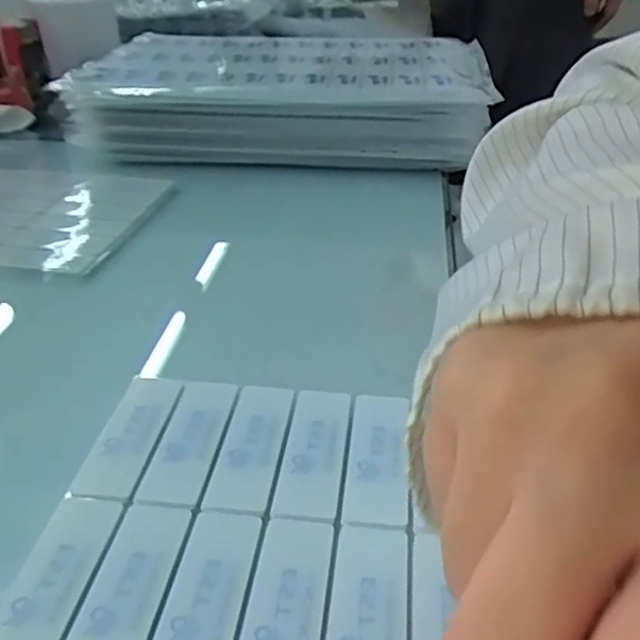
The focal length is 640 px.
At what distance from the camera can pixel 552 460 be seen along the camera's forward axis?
10.2 cm

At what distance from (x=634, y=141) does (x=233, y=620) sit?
213mm

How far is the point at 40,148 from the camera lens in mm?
544

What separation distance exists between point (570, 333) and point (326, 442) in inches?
4.70

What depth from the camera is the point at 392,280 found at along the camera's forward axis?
1.917ft

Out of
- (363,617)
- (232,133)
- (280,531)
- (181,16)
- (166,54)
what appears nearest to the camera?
(363,617)

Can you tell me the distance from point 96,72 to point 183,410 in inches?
12.72

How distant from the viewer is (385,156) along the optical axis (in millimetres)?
445

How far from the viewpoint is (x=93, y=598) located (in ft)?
0.57

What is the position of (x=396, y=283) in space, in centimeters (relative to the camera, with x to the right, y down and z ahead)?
(7.0, -3.4, 58.8)

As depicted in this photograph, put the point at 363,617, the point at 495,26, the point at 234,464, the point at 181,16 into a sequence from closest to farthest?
the point at 363,617 < the point at 234,464 < the point at 181,16 < the point at 495,26

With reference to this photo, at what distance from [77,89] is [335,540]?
37.4 cm

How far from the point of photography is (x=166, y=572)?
18.1 cm

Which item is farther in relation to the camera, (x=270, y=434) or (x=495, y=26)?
(x=495, y=26)

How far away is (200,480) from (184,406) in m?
0.04

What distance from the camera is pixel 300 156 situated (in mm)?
451

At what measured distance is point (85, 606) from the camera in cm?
17.2

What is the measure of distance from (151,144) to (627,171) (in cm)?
35.4

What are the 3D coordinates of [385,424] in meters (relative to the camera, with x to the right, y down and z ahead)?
(0.024, 0.038, 0.232)

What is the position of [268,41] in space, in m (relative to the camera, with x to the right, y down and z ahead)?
(-0.044, -0.237, 0.548)

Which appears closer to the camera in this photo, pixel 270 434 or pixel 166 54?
pixel 270 434

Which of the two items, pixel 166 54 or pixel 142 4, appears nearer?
pixel 166 54

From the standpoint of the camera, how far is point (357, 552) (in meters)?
0.19
